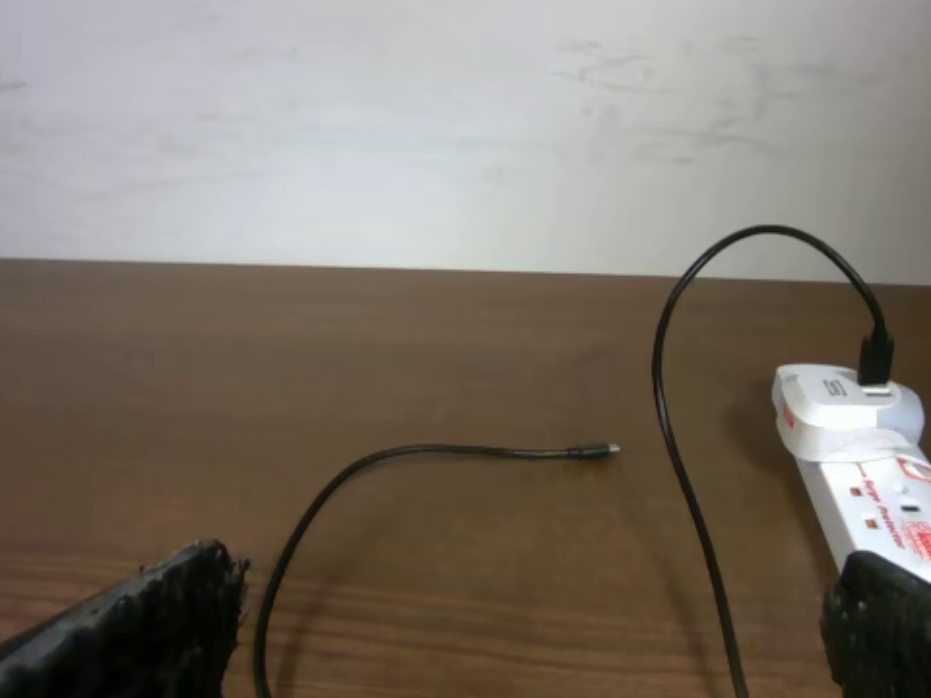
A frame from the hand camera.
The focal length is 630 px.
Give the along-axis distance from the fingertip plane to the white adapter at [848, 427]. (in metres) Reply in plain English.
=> Along the gripper's pointing direction, the white adapter at [848, 427] lies ahead of the fingertips by 0.211 m.
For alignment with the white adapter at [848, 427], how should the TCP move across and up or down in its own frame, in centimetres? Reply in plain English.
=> Aligning the claw with the white adapter at [848, 427] in gripper coordinates takes 16.1 cm right and 10.4 cm down.
